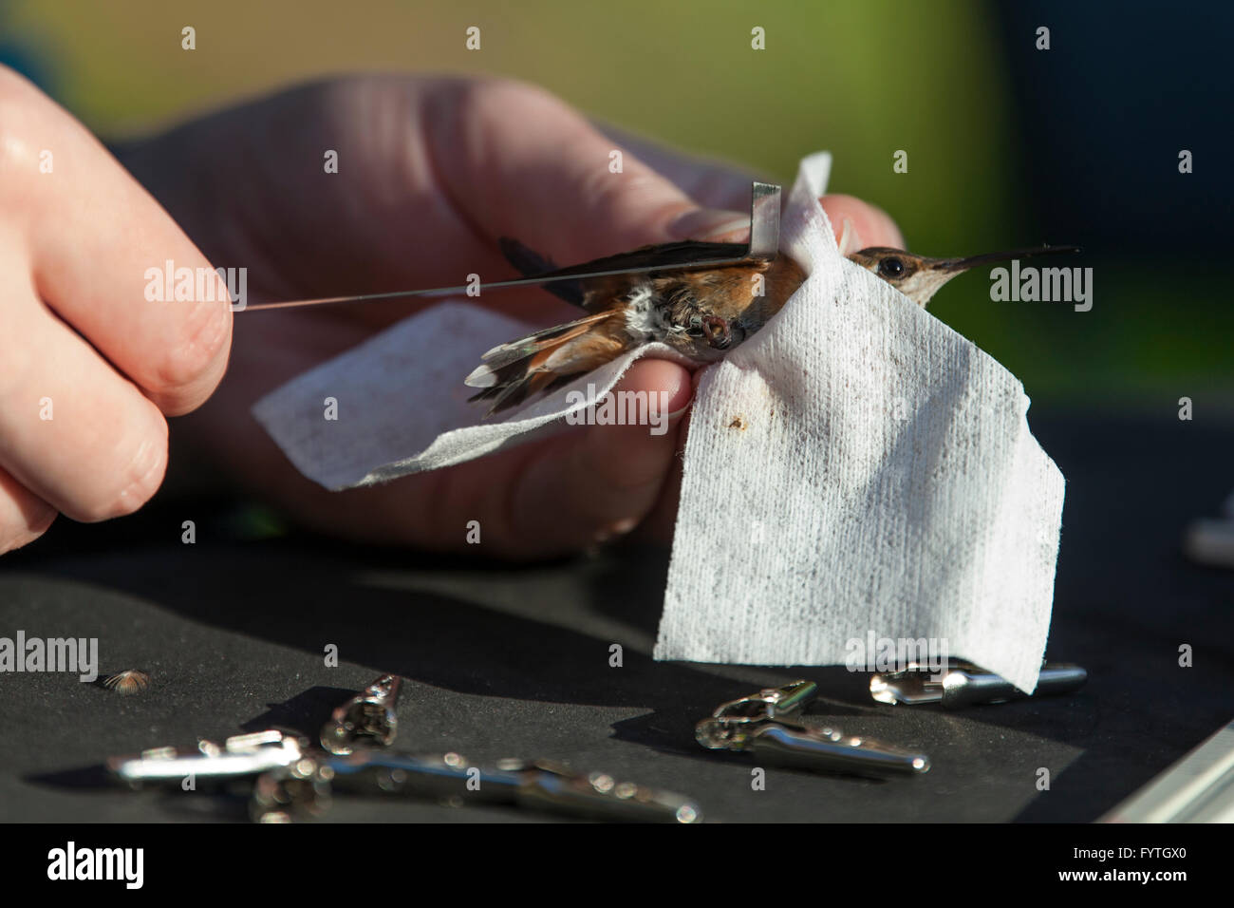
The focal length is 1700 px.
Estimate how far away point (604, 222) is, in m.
0.286
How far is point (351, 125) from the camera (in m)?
0.354
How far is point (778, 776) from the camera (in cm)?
20.8
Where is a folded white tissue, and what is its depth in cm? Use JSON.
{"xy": [772, 468], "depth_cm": 22.2}
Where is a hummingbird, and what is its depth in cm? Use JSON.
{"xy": [677, 307], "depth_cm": 23.8}
